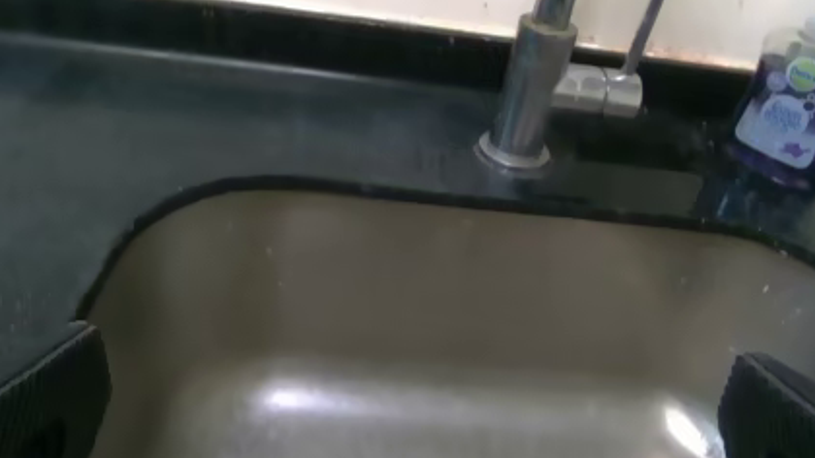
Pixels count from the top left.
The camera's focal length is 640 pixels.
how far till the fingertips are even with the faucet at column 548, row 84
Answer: 0.301 metres ahead.
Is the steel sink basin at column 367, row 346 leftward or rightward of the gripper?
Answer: Left.
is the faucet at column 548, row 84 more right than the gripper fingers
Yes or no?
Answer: yes
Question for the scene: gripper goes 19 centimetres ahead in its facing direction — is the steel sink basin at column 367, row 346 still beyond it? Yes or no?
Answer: yes
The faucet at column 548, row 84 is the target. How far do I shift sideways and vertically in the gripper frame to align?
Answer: Aligning the claw with the faucet at column 548, row 84 in the end effector's frame takes 0.077 metres right and 0.075 metres down.
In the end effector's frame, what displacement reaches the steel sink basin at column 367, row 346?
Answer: Shift 0.039 metres left, 0.262 metres down and 0.264 metres forward.
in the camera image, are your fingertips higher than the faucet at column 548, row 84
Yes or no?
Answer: No.
